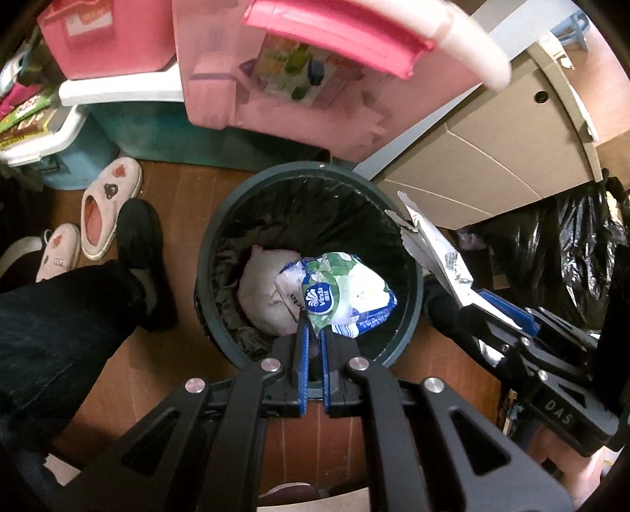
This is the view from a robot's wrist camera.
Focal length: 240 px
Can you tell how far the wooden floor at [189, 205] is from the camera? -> about 51.5 centimetres
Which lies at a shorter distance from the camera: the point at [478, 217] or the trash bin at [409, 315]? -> the trash bin at [409, 315]
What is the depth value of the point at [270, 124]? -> about 22.6 centimetres
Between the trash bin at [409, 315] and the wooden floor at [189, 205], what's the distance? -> about 51.5 centimetres
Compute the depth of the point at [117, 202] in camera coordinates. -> about 41.0 centimetres
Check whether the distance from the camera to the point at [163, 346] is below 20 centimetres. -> no
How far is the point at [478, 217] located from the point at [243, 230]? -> about 63.1 centimetres
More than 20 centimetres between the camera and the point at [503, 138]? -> yes
